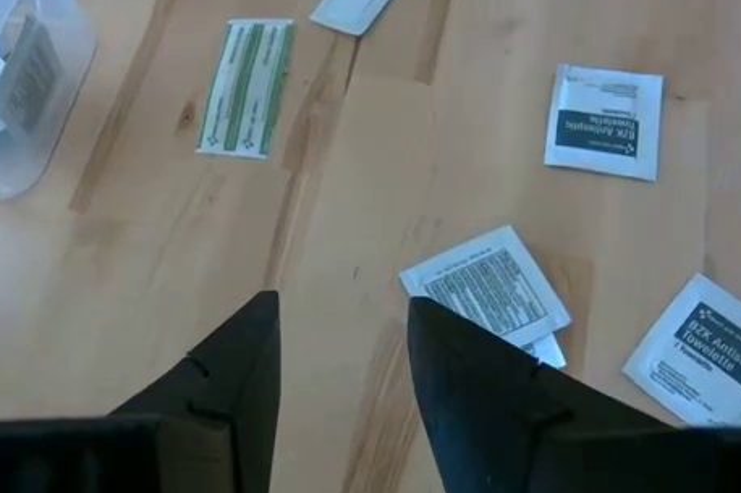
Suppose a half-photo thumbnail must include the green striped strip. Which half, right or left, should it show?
left

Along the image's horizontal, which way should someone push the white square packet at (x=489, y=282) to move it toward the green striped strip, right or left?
left

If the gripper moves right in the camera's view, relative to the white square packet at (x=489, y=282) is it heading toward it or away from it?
toward it

